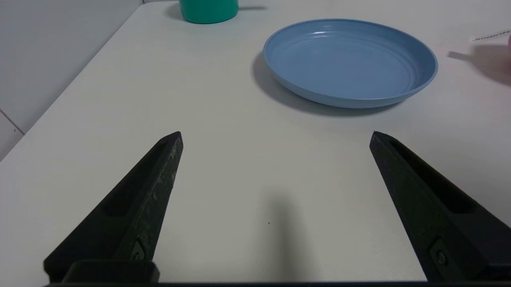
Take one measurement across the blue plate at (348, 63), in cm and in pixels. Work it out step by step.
Actual size ~ 18.6 cm
Edge pixels: (264, 54), (436, 73)
Size in the image = sqrt((436 - 264)**2 + (73 - 54)**2) = 173 px
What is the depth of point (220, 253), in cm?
17.1
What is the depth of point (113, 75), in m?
0.338
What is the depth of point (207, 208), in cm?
19.6
